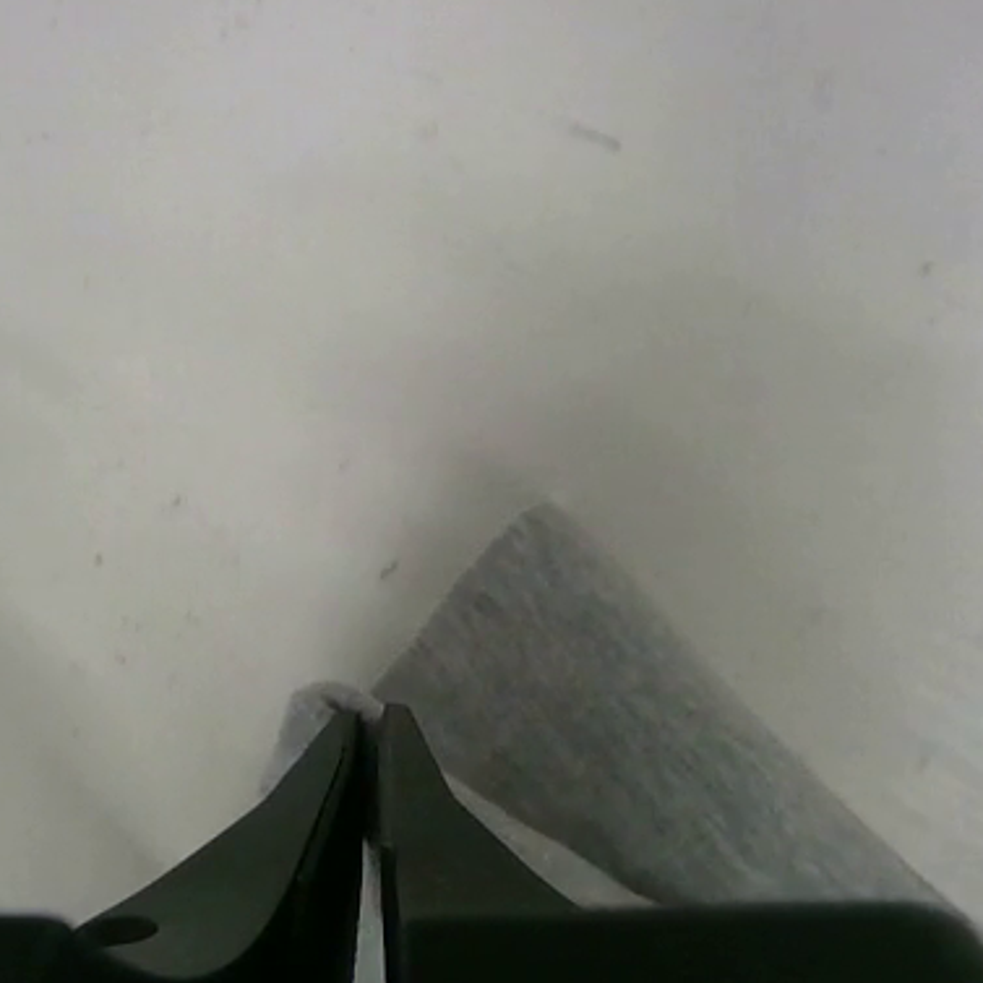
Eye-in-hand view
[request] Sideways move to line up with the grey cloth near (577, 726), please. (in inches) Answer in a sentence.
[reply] The left/right displacement of the grey cloth near (577, 726) relative to the tool tip is 1.4 in right.
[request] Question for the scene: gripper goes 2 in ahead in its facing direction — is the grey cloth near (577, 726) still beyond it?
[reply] No
